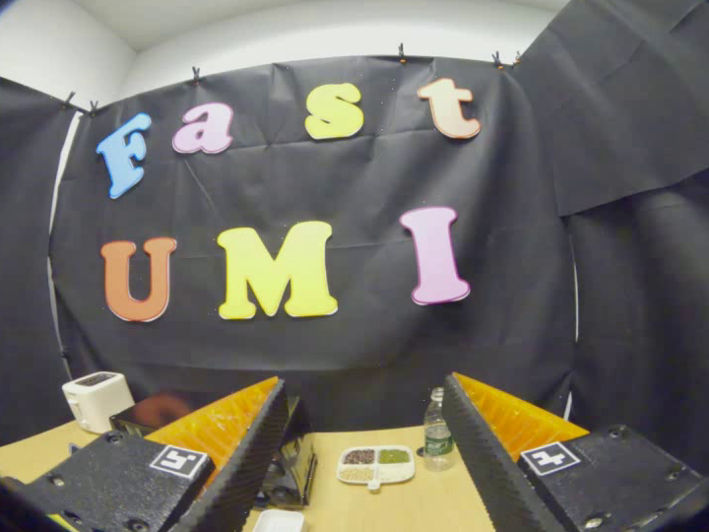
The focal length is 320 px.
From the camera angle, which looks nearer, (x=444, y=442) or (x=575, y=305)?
(x=444, y=442)

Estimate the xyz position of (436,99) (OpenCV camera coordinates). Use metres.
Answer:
(0.294, -0.669, 0.958)

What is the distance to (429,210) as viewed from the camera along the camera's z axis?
0.927 m

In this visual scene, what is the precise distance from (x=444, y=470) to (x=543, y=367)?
542 mm

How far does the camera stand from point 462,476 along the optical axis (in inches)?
18.66

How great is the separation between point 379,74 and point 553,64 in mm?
653

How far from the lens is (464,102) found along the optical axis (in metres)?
0.959

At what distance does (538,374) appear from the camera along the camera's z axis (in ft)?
2.752

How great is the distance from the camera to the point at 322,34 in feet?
3.388

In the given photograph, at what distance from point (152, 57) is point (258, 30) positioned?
65.1 cm

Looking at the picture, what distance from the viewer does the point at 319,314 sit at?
3.023 feet

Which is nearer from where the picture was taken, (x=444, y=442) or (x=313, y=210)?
(x=444, y=442)

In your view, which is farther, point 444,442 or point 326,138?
point 326,138

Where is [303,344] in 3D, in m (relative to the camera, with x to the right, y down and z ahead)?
(-0.149, 0.262, 0.904)

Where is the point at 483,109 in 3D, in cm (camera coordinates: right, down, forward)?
(45.9, -62.5, 93.6)

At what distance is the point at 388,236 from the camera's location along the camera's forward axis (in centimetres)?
93.9

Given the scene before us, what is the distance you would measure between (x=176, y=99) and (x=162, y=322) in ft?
3.143

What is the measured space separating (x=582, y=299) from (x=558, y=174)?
1.504 ft

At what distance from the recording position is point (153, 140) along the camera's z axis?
0.932m

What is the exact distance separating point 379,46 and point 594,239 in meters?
1.169

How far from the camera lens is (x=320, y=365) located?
0.892 metres
